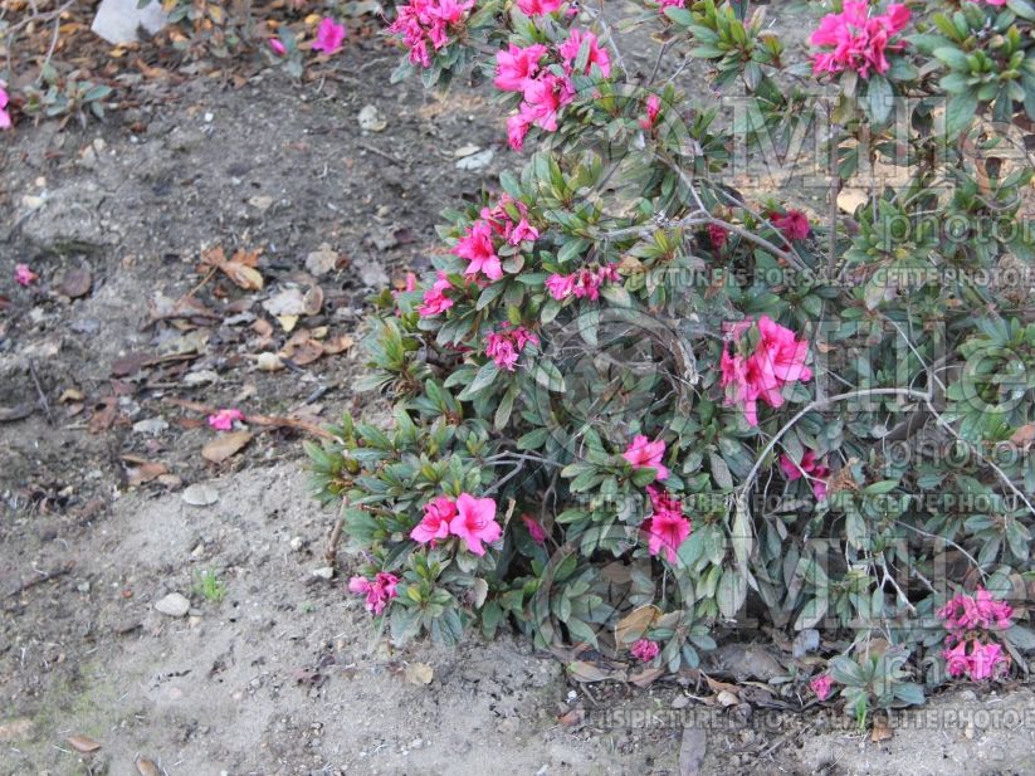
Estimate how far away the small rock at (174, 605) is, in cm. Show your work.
Edge pixels: (154, 605), (191, 605)
Real span ≈ 8.7 cm
Span in the image = 191 − 154 = 37 px
Focal length ≈ 1220 px
Distance from the camera = focal length × real span / span in the image = 1220 × 8.7 / 37 = 286.9 cm
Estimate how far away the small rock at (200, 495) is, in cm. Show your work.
Edge pixels: (180, 495), (219, 495)
Real span ≈ 10.0 cm
Span in the image = 219 − 180 = 39 px
Distance from the camera = focal length × real span / span in the image = 1220 × 10.0 / 39 = 312.8 cm
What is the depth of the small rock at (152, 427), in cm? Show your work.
Edge pixels: (131, 430), (169, 424)
Real span ≈ 10.5 cm
Span in the image = √((169 − 131)² + (430 − 424)²) = 38 px
Distance from the camera = focal length × real span / span in the image = 1220 × 10.5 / 38 = 337.1 cm
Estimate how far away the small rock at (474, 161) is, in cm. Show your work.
Edge pixels: (455, 166), (494, 153)
Real span ≈ 13.7 cm
Span in the image = √((494 − 455)² + (166 − 153)²) = 41 px
Distance from the camera = focal length × real span / span in the image = 1220 × 13.7 / 41 = 407.7 cm
